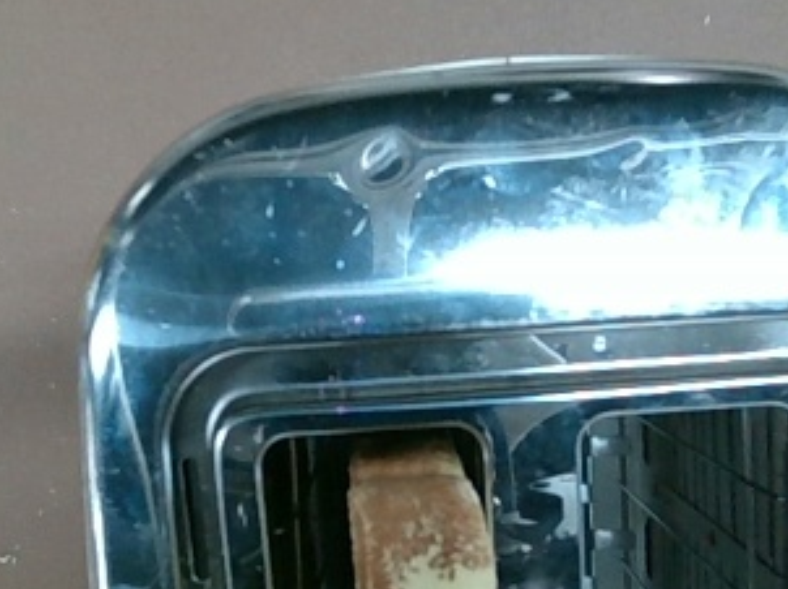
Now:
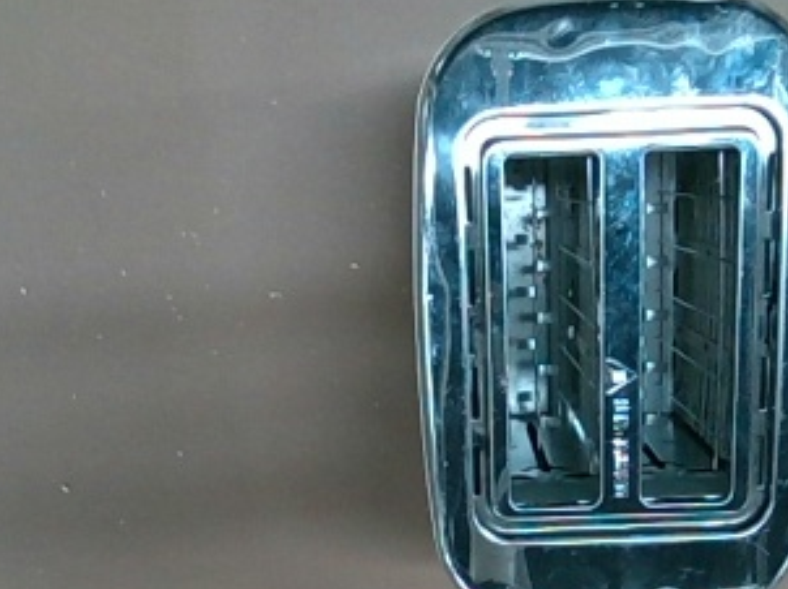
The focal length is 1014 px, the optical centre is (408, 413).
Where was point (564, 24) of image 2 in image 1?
[390, 142]
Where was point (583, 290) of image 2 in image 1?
out of view
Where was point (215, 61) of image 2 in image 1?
out of view
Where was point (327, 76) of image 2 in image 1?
[76, 213]
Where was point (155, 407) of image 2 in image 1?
out of view
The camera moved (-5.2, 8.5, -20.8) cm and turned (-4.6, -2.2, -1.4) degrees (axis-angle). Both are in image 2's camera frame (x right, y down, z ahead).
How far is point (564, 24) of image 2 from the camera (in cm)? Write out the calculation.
In image 1: (390, 142)
Lens distortion: small
With the camera's turn undone = (390, 142) rotated by (4.6, 2.2, 1.4) degrees = (437, 53)
Shift in x = 437 - 564 = -127 px
Pixels from centre = 437 - 408 = 29 px
Depth = (focal length · move right - pixels from centre · move ahead) / shift = (1014 · (-5.2) - 29 · (-20.8)) / (-127) = (-5272.8 - (-603.2)) / (-127) = -4669.6 / (-127) = 36.8 cm
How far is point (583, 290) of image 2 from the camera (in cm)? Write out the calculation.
In image 1: out of view, so can't triangulate
Depth by eye ≈ 41.6 cm
